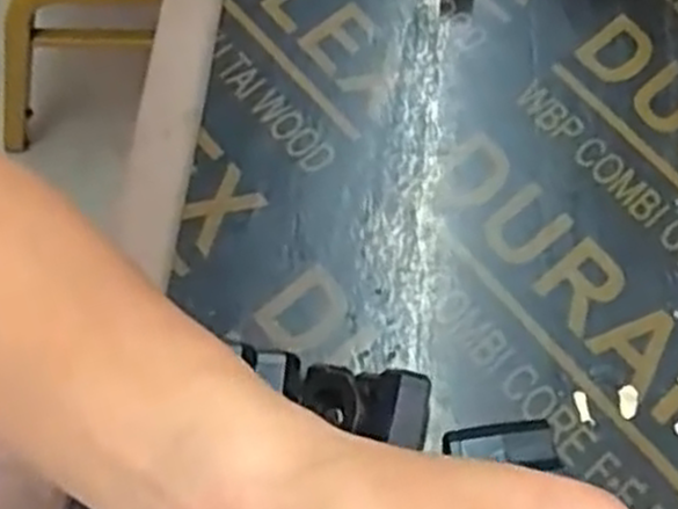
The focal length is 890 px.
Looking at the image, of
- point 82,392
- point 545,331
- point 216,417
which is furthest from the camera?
point 545,331

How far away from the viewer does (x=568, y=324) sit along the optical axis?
38.1cm

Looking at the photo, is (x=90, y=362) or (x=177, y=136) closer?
(x=90, y=362)

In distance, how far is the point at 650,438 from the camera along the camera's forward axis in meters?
0.37

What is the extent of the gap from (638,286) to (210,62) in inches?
8.89

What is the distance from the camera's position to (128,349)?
239 mm

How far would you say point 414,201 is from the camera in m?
0.40

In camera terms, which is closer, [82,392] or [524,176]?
[82,392]

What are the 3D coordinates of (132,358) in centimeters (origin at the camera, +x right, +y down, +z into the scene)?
(-5.1, 2.5, 23.6)

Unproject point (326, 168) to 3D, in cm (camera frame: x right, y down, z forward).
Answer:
(-0.6, -4.0, 41.5)

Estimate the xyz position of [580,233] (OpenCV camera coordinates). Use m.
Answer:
(0.108, -0.009, 0.394)

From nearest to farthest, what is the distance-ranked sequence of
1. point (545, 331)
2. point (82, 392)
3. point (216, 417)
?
point (216, 417)
point (82, 392)
point (545, 331)

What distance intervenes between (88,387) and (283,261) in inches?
6.63

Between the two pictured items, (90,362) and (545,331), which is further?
(545,331)

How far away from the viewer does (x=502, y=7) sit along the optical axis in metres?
0.43

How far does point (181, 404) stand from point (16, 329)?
0.206 ft

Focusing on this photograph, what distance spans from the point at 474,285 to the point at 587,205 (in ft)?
0.21

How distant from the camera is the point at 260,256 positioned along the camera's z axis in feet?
1.32

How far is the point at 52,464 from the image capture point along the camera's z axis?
25.3 centimetres

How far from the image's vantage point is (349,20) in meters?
0.44

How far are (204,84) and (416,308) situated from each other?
0.15 metres

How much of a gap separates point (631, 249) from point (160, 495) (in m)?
0.25

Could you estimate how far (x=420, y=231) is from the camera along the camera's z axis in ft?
1.30
